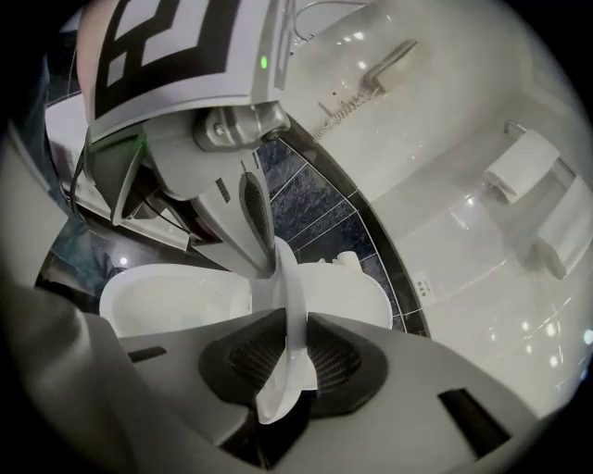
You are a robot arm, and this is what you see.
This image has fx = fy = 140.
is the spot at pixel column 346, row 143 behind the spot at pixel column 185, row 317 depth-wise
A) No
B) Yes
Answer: A
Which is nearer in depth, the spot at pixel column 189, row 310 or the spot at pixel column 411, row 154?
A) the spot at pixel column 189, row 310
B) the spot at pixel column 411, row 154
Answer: B
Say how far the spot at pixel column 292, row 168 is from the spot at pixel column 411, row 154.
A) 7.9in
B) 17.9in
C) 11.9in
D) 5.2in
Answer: B
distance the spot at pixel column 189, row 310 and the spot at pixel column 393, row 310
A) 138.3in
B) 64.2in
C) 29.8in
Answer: C
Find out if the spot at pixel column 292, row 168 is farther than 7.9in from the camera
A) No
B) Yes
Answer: B
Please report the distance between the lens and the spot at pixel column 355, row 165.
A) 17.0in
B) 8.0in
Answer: A
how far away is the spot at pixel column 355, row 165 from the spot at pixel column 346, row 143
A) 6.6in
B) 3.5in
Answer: B
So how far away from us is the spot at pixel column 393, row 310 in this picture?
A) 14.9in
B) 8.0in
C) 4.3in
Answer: A
